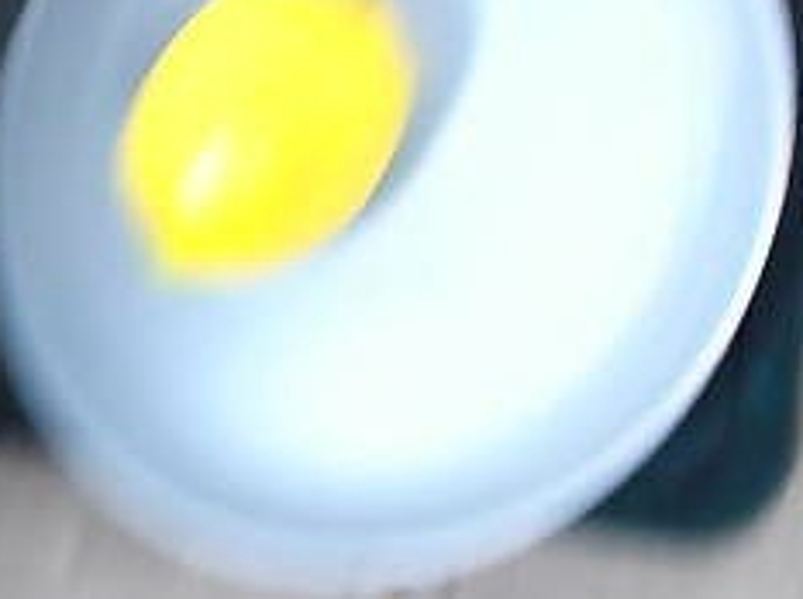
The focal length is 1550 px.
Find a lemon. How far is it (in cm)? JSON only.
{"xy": [267, 115], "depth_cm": 33.0}
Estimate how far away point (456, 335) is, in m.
0.36
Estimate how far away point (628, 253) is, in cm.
34.4
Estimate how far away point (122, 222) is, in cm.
39.7
